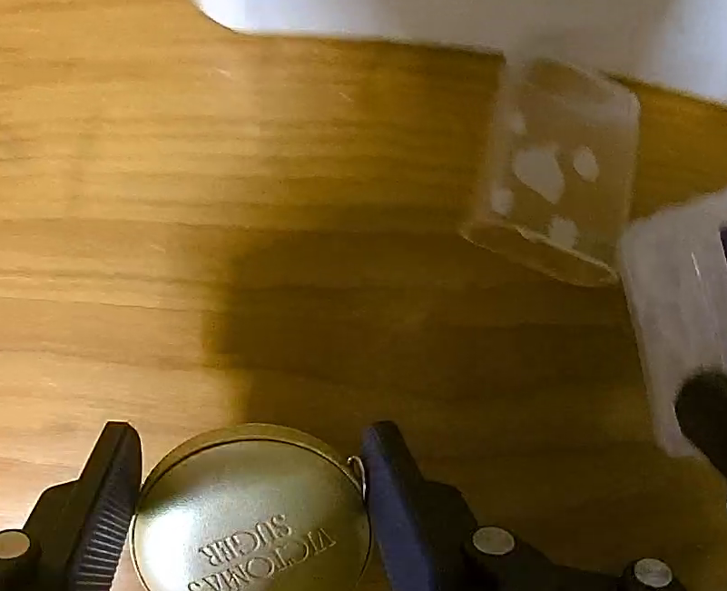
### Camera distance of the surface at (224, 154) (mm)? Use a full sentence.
Looking through the camera, the surface at (224, 154) is about 153 millimetres away.

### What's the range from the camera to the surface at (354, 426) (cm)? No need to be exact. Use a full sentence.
The range from the camera to the surface at (354, 426) is 15 centimetres.

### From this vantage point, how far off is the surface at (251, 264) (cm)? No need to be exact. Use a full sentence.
The surface at (251, 264) appears at a camera distance of 15 centimetres.

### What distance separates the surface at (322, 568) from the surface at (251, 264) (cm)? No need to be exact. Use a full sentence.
Measured point to point, the surface at (322, 568) and the surface at (251, 264) are 8 centimetres apart.

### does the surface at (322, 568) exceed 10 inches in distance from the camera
No

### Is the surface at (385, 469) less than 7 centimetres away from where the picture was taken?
No

